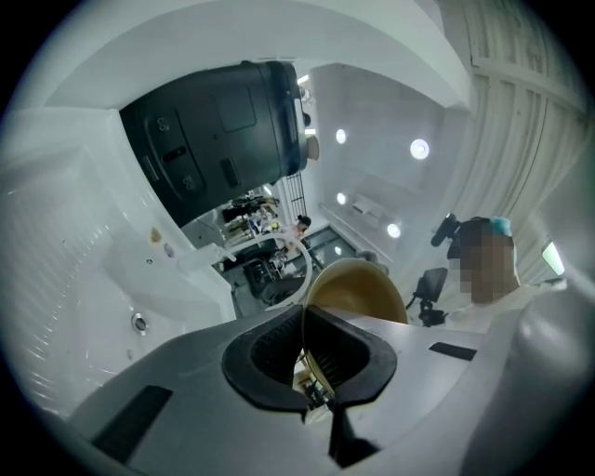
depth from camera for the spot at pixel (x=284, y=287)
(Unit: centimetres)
About 158.2 cm

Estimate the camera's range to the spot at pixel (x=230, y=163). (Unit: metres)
About 0.465 m

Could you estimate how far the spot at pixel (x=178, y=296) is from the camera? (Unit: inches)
About 12.6 in

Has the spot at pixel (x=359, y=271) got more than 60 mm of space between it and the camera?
Yes

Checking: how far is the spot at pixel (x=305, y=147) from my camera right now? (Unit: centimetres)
About 51.7 cm

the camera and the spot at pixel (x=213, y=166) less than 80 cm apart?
Yes

